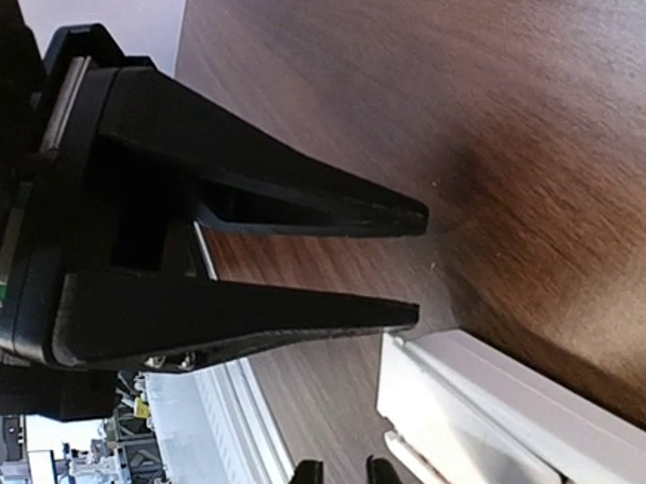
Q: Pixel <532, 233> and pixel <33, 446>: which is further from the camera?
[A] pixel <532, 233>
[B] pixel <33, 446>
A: B
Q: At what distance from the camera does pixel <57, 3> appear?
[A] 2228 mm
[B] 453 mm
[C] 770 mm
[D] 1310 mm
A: B
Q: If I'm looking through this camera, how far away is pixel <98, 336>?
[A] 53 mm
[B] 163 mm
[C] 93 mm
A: C
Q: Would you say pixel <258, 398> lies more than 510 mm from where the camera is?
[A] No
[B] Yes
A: A
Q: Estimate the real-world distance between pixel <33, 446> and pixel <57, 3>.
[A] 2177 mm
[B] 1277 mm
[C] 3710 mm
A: C
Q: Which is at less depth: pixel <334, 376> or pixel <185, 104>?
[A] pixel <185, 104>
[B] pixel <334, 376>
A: A
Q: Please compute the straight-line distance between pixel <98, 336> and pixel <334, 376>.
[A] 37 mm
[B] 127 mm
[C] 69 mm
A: B
